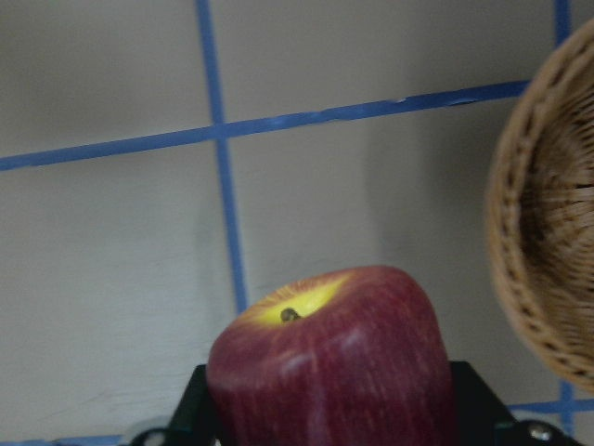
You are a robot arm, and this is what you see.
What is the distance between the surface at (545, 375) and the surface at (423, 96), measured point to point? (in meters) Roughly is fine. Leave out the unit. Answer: 0.23
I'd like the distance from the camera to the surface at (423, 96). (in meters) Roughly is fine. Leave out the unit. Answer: 0.29
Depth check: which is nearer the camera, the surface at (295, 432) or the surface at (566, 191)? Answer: surface at (295, 432)
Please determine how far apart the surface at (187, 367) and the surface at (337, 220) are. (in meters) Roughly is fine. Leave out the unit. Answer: 0.17
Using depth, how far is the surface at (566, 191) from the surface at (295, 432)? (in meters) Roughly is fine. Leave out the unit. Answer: 0.27
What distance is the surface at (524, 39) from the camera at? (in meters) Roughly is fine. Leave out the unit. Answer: 0.28
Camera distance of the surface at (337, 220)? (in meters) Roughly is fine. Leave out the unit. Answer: 0.31
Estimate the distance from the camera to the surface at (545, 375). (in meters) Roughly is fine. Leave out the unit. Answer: 0.32
